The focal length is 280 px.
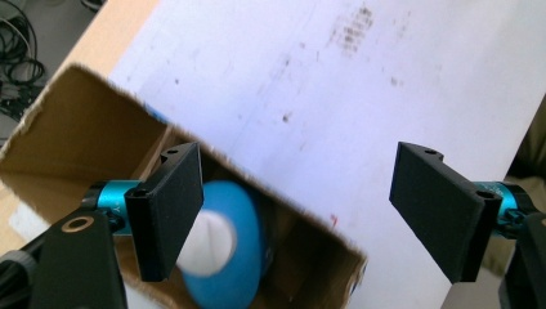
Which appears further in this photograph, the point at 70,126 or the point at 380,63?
the point at 380,63

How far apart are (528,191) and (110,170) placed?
0.599m

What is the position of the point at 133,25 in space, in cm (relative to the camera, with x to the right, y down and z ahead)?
(-20.0, -18.7, 40.1)

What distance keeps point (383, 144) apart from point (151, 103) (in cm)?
29.9

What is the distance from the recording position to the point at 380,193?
32.3cm

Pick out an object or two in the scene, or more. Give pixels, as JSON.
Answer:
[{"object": "white cap", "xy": [205, 243]}, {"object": "blue bottle", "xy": [235, 256]}]

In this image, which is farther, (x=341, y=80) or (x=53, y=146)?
(x=341, y=80)

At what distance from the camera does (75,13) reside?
1187mm

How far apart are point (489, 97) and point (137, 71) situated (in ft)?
1.477

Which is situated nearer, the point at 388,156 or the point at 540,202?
the point at 388,156

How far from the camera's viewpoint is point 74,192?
0.754ft

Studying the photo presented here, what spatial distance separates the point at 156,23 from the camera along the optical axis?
388 mm

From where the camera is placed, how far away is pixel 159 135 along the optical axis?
1.174 feet

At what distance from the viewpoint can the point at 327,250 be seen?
309 millimetres

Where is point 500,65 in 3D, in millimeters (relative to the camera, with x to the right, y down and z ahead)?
(281, -109, 339)

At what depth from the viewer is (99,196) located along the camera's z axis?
3.03 inches

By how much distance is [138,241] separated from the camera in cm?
7.3

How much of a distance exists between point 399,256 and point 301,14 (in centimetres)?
32.4
